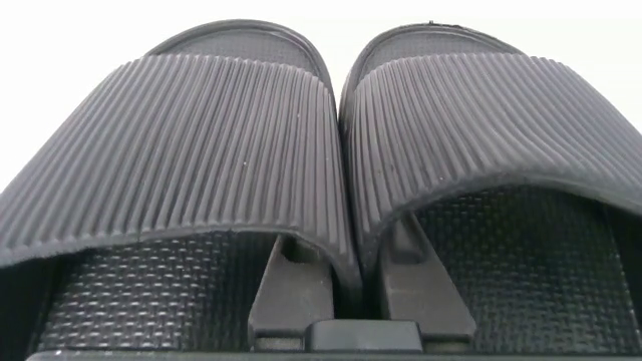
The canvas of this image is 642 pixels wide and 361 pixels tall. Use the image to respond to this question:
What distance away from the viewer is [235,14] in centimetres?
23.3

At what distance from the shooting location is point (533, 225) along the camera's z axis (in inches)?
3.94

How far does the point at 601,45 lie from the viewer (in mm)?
261

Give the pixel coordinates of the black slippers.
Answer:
(201, 139)

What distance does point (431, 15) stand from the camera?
24.0 cm
